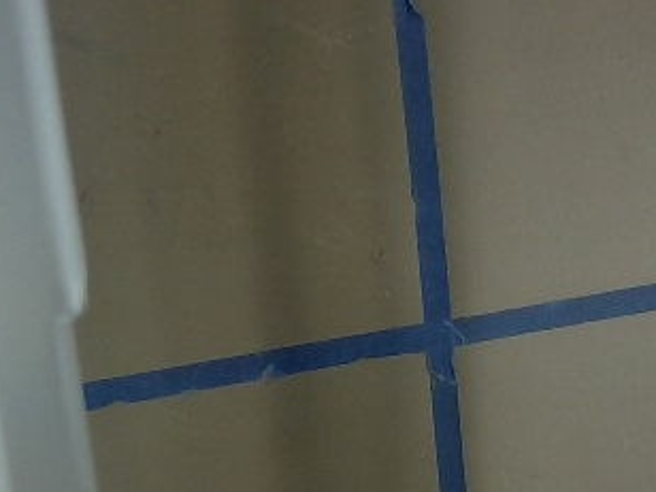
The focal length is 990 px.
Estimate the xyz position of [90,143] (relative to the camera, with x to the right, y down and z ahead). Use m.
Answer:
(-0.076, -0.033, 0.316)

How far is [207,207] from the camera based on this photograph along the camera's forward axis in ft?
1.076

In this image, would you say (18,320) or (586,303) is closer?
(18,320)

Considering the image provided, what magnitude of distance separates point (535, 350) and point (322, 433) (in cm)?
8.3

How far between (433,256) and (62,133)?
13.2 cm

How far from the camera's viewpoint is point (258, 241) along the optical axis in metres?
0.334

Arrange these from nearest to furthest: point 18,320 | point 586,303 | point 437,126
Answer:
point 18,320, point 437,126, point 586,303

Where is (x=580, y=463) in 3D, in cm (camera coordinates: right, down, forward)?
(9.5, 8.2, 37.5)

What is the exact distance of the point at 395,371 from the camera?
13.87 inches

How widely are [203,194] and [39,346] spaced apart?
7.4cm

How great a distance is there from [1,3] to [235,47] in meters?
0.073

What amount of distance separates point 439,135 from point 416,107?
13 millimetres

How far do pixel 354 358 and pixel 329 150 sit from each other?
0.240ft

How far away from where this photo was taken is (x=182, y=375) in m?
0.335

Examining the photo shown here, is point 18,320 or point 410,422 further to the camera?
point 410,422

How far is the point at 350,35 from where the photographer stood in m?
0.330

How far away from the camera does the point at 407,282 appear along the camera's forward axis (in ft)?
1.142

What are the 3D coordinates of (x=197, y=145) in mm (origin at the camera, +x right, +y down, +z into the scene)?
(-43, -32, 324)

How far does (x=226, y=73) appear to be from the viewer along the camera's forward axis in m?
0.323

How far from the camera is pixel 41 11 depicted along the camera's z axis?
306 mm

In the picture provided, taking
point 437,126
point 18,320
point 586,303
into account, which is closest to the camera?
point 18,320

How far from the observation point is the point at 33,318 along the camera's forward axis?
1.050ft
